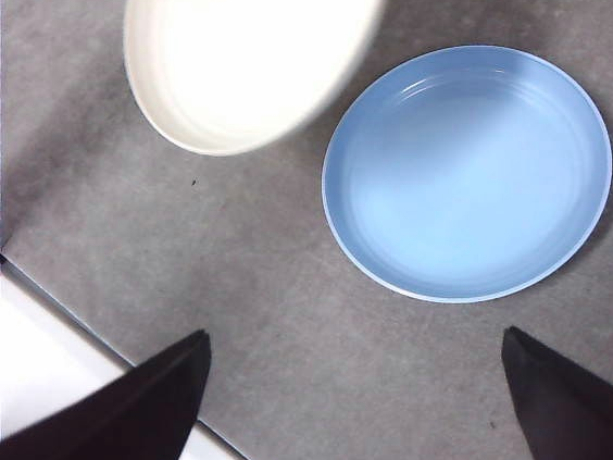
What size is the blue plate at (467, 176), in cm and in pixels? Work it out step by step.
Actual span ~ 19.7 cm
Edges: (323, 173), (610, 173)
Span in the image = 610 - 323 = 287 px
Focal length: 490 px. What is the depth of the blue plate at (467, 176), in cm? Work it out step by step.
Depth = focal length * actual span / span in the image = 490 * 19.7 / 287 = 33.6 cm
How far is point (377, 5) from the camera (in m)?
0.281
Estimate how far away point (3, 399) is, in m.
0.406
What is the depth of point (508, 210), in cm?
34.5
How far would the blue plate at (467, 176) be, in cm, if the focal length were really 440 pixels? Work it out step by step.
Depth = focal length * actual span / span in the image = 440 * 19.7 / 287 = 30.2 cm
